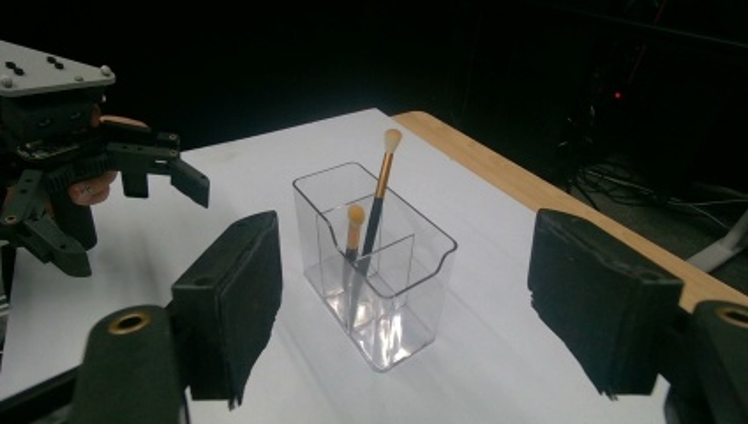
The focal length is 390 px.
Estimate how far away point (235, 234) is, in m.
0.083
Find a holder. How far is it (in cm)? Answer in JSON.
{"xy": [380, 265], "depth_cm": 28.2}
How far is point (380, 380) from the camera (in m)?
0.283
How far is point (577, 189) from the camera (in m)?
1.769
